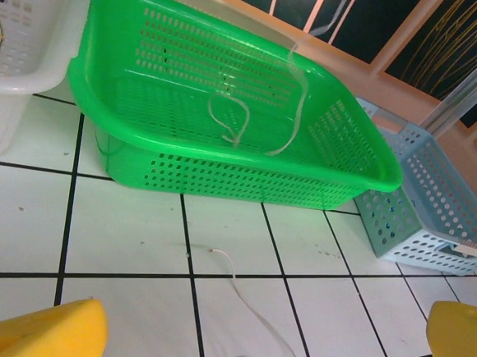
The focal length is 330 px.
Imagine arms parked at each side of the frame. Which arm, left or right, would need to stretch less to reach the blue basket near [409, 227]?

Right.

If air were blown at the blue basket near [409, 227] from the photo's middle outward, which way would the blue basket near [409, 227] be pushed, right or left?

Right.

